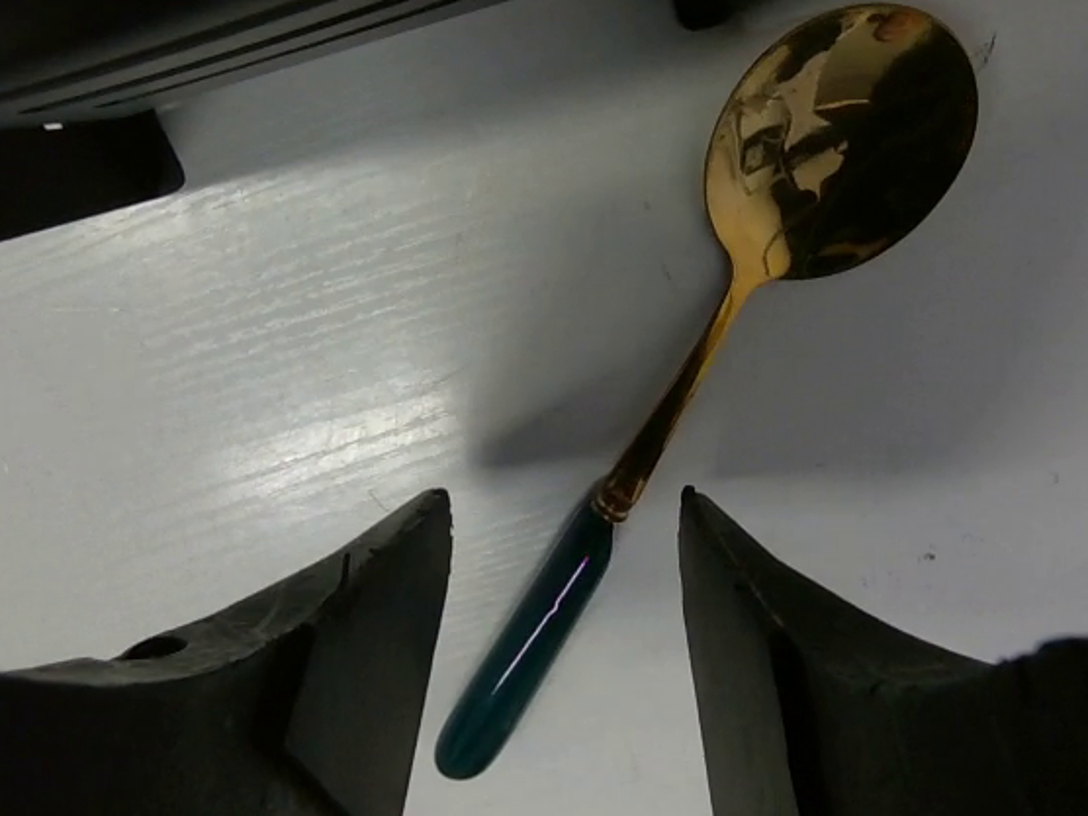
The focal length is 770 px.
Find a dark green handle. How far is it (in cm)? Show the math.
Pixel: (509, 676)
Opposite edges: (503, 630), (552, 659)
Span in pixels = sqrt((552 - 503)**2 + (659 - 630)**2) = 57 px
True span ~ 1.3 cm
Depth = focal length * true span / span in pixels = 770 * 1.3 / 57 = 17.6 cm
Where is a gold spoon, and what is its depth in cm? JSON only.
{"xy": [840, 143], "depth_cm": 12.0}
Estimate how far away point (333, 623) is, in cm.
8.4
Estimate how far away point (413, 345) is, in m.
0.15
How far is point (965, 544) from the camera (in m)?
0.16
